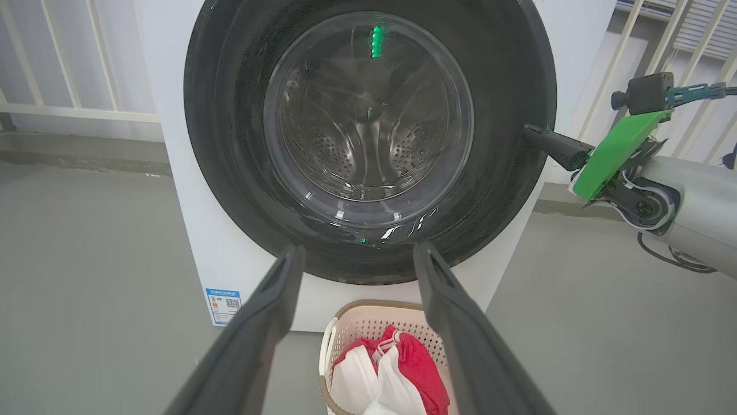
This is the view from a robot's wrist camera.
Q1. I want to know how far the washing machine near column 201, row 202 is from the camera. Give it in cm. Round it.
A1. 46 centimetres

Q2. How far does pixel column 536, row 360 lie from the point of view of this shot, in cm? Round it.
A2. 66 centimetres

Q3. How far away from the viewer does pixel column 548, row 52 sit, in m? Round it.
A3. 0.32 metres

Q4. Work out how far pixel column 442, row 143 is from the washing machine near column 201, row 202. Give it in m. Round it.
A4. 0.40 metres

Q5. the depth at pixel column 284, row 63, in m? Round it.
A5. 0.37 metres

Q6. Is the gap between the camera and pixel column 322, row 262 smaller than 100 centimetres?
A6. yep

